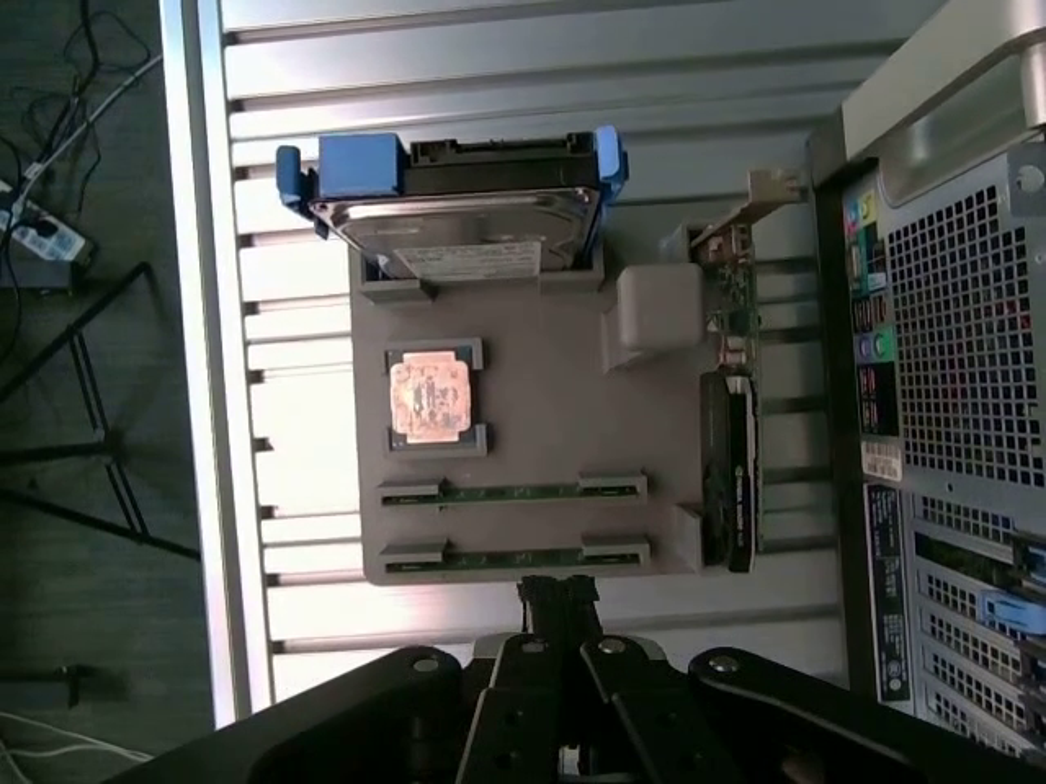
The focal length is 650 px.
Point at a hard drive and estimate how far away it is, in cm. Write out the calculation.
Location: (442, 213)
Opposite edges: (298, 211), (606, 204)
Apparent size = √((606 − 298)² + (211 − 204)²) = 308 px
Real size ≈ 10.9 cm
Depth = focal length × real size / apparent size = 650 × 10.9 / 308 = 23.0 cm
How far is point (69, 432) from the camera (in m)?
1.23
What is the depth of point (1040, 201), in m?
0.21
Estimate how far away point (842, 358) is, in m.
0.35
